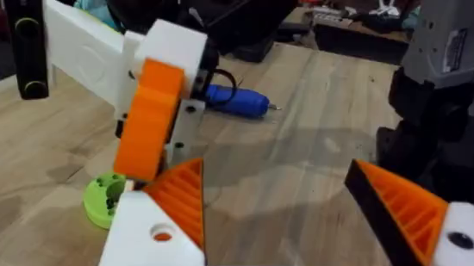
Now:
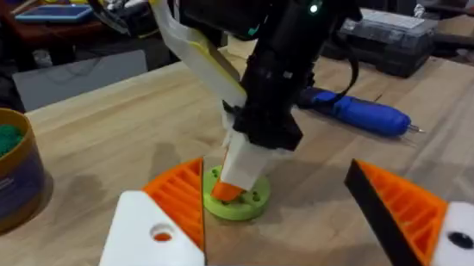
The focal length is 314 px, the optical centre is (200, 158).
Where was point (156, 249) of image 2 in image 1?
on the gripper
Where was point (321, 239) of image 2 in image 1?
[213, 228]
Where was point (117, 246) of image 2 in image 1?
on the gripper
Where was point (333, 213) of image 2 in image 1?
[220, 199]
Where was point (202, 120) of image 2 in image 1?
[71, 129]
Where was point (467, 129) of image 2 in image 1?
[311, 101]
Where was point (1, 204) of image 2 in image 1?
out of view
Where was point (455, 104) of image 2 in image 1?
[299, 81]
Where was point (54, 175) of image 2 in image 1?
out of view
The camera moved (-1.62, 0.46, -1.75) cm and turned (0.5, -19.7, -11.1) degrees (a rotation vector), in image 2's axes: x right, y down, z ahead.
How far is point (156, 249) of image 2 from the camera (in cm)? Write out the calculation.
Same point in image 1: it moves with the camera, so can't triangulate
Depth by eye: about 10.9 cm
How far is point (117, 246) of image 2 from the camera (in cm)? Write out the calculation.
Same point in image 1: it moves with the camera, so can't triangulate
Depth by eye: about 11.0 cm
